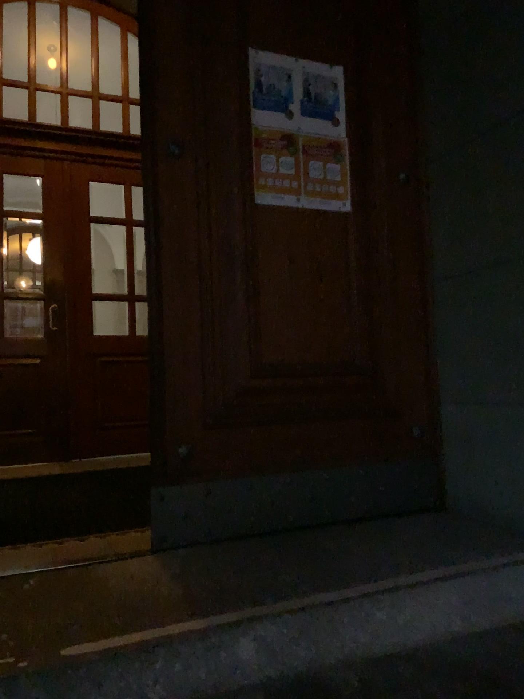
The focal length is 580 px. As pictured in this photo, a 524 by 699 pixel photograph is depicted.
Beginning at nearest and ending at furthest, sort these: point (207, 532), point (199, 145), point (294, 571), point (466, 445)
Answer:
1. point (294, 571)
2. point (207, 532)
3. point (199, 145)
4. point (466, 445)

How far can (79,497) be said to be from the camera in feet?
10.3

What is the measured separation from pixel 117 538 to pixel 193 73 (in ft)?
5.78

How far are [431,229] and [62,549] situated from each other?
6.30 feet

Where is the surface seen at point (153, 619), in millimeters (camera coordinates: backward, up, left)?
(-1362, -654, 254)

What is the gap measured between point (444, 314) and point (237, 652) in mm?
1566

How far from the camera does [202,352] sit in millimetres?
2072

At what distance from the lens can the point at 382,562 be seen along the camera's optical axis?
1711 millimetres

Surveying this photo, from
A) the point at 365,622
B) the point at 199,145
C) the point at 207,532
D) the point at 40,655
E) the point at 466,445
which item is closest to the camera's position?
the point at 40,655

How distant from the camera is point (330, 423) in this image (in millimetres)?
2248

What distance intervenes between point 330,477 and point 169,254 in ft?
3.36

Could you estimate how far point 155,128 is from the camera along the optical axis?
2.04m

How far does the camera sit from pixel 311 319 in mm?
2248

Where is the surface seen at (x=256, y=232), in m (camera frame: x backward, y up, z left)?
(-2.19, 0.42, 0.02)

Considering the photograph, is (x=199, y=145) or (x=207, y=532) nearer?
(x=207, y=532)

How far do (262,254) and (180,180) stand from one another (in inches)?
15.8

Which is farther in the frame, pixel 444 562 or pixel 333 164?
pixel 333 164

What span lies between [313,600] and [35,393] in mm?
3996

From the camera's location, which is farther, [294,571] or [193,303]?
[193,303]

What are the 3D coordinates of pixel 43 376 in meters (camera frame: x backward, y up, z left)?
(-4.92, -0.30, 1.85)

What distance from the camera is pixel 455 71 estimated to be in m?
2.31

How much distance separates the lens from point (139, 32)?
207 centimetres

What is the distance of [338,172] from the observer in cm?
234
